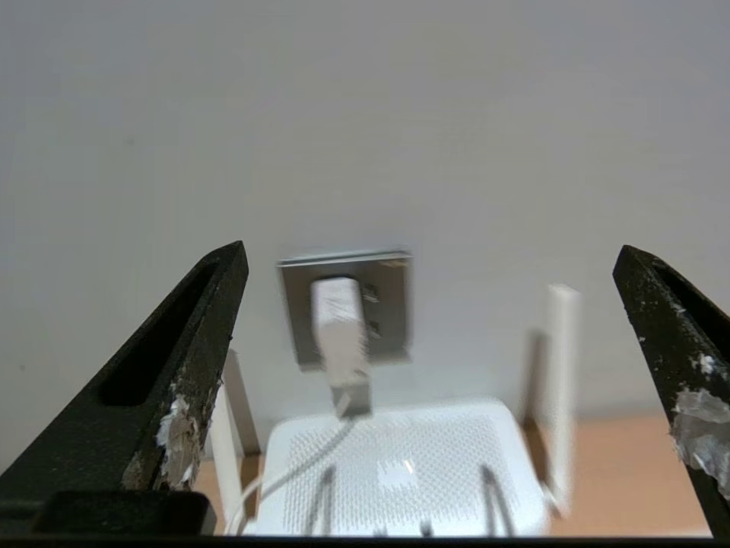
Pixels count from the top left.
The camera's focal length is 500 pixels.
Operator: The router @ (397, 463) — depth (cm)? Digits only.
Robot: 41
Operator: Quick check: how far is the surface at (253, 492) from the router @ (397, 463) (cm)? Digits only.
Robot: 12
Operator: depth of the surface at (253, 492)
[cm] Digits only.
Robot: 41
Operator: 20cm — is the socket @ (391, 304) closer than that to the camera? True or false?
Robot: false
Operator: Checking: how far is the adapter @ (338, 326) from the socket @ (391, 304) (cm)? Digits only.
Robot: 6
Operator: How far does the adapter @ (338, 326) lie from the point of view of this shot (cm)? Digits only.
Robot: 34
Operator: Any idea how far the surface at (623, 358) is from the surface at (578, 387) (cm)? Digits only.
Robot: 5
